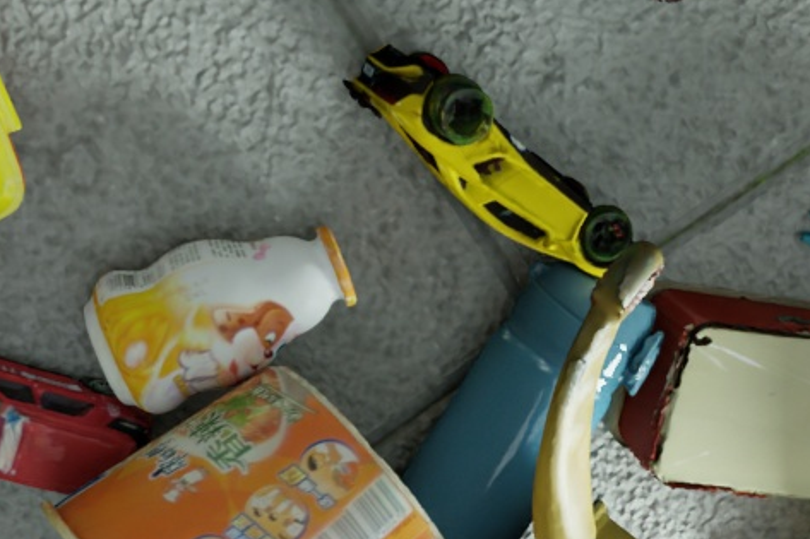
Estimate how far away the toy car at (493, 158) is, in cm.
66.1
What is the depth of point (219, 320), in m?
0.63
